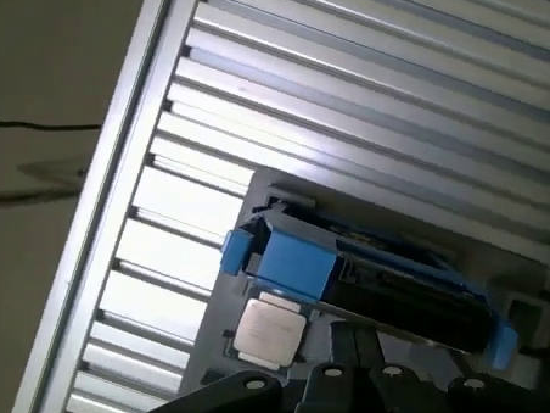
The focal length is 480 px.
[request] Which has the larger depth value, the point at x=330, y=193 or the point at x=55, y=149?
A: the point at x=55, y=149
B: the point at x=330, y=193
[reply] A: the point at x=55, y=149
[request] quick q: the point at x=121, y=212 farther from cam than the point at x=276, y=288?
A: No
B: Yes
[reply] B: Yes
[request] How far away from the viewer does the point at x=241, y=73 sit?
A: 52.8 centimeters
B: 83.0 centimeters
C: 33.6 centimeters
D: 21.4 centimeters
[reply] C: 33.6 centimeters
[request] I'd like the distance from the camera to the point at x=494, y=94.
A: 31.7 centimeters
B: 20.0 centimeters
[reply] A: 31.7 centimeters
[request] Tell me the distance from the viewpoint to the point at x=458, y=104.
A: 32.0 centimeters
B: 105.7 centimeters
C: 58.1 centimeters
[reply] A: 32.0 centimeters
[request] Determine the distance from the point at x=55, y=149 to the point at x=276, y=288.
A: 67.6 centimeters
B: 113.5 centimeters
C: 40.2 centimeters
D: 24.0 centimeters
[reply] B: 113.5 centimeters
